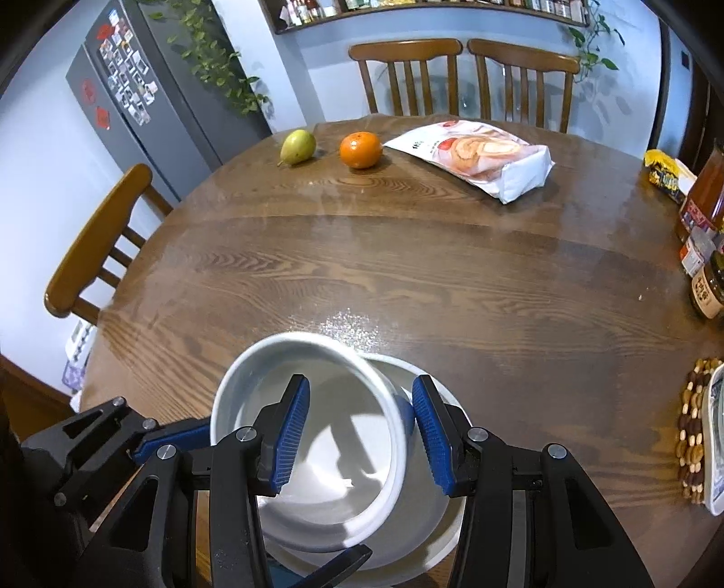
Need to know if the wooden table near x=407, y=272 is further from the camera than the white plate near x=435, y=534.
Yes
Tell me whether the white bowl near x=317, y=434 is closer to the camera than the snack bag near x=480, y=154.
Yes
How far off is the pear near x=297, y=147 from whoever took this picture?
The pear near x=297, y=147 is at a depth of 0.383 m.
What distance separates the point at x=475, y=229 from the camera?
Seen from the camera, the point at x=475, y=229 lies at a depth of 0.261 m.
Estimate, in the real 3D scene, the distance from the white plate near x=435, y=534 to the point at x=567, y=417.
Measured point to point, the white plate near x=435, y=534 and the point at x=567, y=417 are 0.130 m apart.
What depth does the camera see the point at x=521, y=167 at?
The camera is separated from the point at x=521, y=167 by 0.227 m.
Compare the depth of the point at x=567, y=417 and the point at x=382, y=229; which is closer to the camera?
Between the point at x=567, y=417 and the point at x=382, y=229, the one more in the foreground is the point at x=567, y=417.
Say the depth of the point at x=274, y=131.
The point at x=274, y=131 is at a depth of 1.201 m.
